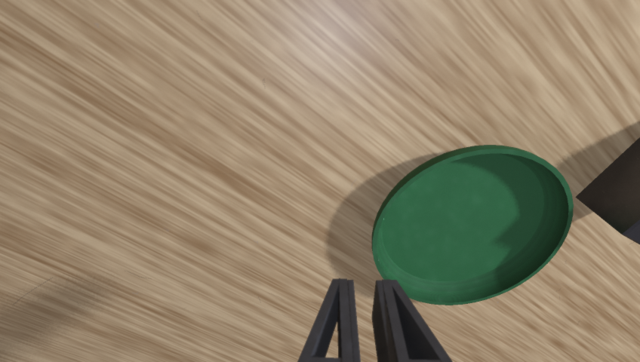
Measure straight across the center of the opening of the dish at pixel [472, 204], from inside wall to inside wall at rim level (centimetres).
8.8cm
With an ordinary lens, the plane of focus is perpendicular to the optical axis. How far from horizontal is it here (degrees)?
30°
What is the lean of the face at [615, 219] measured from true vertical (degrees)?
0°
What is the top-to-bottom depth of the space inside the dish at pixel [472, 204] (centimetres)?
1.1cm
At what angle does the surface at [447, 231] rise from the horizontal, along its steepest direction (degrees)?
0°
